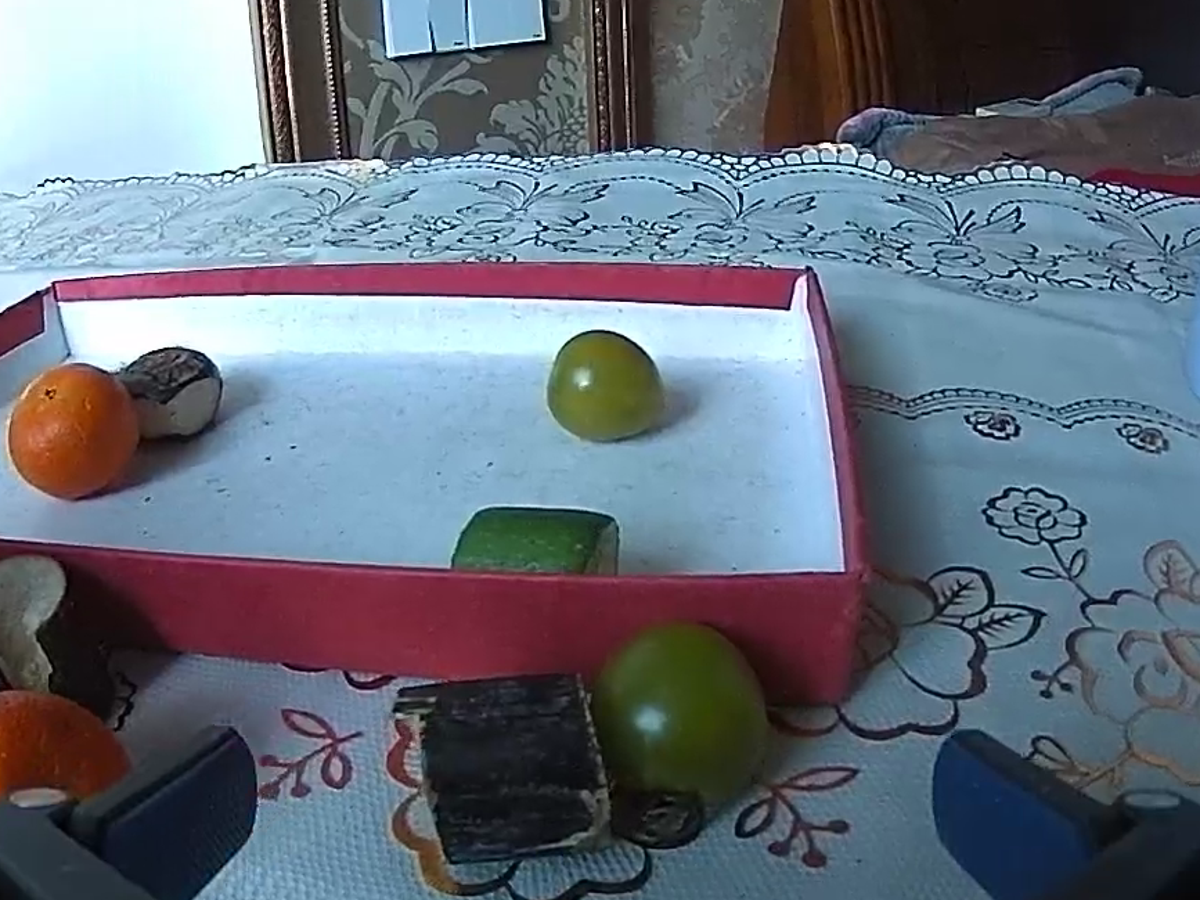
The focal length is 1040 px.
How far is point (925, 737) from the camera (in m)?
0.20
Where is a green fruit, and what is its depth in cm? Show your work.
Position in the image: (605, 385)
Edge pixels: (546, 386), (665, 386)
Size in the image = 665 - 546 = 119 px
Real size ≈ 3.5 cm
Distance = focal length × real size / size in the image = 1040 × 3.5 / 119 = 30.6 cm
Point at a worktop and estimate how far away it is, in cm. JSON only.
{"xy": [1179, 717], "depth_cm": 19.9}
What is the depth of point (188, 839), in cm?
10.2
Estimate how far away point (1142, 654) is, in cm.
21.7
